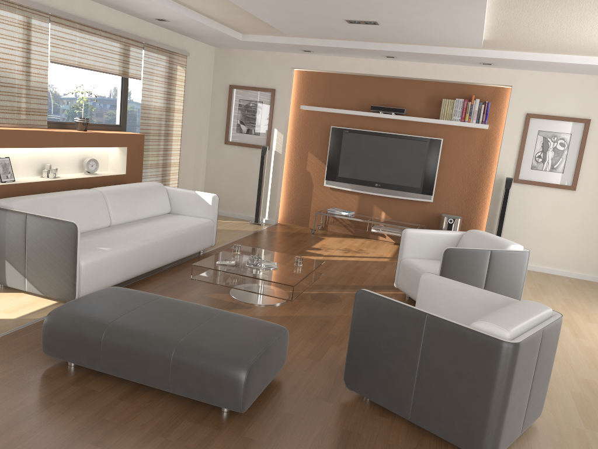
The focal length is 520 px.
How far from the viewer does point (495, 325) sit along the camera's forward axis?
2.48m

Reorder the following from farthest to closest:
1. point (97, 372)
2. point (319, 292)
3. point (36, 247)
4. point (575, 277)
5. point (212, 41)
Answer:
point (212, 41), point (575, 277), point (319, 292), point (36, 247), point (97, 372)

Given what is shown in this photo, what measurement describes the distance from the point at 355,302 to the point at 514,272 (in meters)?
2.26

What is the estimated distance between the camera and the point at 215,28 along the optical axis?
6094 millimetres

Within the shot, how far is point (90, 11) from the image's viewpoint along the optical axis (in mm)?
5251

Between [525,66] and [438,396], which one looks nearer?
[438,396]

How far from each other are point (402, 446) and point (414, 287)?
227 centimetres

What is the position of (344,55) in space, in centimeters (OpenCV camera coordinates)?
(63, -230, 708)

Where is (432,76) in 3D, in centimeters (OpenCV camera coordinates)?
(177, -195, 686)

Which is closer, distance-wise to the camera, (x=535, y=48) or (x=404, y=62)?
(x=535, y=48)

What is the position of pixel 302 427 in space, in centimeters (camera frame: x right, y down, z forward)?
(2, 105, 269)

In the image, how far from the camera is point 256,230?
734 cm

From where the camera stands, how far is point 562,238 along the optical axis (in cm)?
665

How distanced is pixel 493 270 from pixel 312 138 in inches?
155

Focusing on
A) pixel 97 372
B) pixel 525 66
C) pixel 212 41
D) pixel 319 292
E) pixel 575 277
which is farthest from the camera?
pixel 212 41

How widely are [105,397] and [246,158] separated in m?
5.47

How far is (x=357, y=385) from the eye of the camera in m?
2.99

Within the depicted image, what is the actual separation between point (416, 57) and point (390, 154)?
1395mm

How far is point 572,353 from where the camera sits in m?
4.10

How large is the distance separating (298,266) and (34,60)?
119 inches

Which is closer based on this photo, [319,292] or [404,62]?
[319,292]

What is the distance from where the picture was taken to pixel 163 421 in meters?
2.59

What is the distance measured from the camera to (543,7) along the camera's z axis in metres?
3.91
